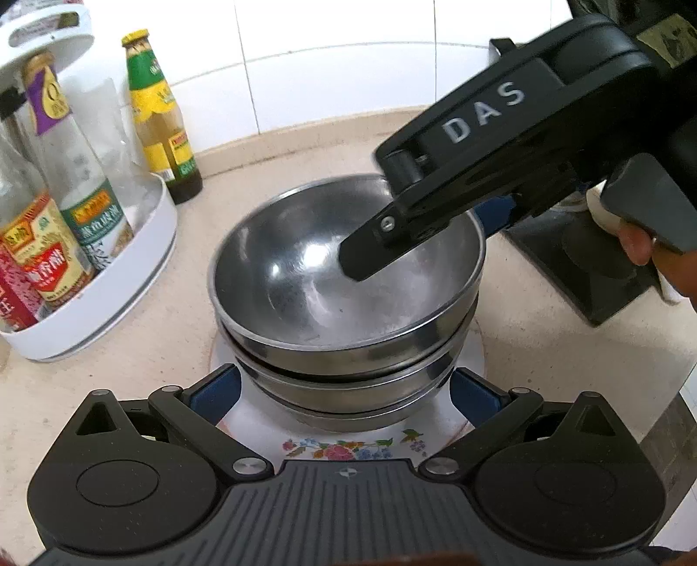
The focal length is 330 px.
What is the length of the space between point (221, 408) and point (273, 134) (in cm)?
46.7

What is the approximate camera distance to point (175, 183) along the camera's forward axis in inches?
15.64

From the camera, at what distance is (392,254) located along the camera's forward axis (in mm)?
122

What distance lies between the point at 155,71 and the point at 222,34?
0.399 feet

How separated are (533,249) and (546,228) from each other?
0.05m

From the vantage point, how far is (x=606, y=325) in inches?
8.79

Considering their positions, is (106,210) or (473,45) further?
(473,45)

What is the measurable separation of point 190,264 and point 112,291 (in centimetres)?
9.6

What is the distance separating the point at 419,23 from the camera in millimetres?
404

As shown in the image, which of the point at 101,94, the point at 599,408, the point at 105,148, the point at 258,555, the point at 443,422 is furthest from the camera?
the point at 105,148

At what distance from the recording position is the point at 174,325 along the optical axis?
268mm

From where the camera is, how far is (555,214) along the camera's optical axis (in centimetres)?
32.6

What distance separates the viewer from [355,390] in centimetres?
10.6

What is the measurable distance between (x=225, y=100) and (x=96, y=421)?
19.44 inches

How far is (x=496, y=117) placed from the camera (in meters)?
0.06

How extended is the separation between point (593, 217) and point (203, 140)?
0.57 meters

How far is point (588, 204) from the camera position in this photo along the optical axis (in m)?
0.30

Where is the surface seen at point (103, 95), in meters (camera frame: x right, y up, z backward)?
(-0.257, 0.210, -0.223)

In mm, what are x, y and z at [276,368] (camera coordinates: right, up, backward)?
(-24, -26, -108)

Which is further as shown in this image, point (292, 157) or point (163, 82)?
point (292, 157)

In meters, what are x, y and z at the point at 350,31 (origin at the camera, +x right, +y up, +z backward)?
(0.006, 0.415, -0.392)

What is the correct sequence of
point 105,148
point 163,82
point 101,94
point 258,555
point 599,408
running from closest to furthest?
point 258,555 → point 599,408 → point 101,94 → point 105,148 → point 163,82

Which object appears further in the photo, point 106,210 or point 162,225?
point 162,225
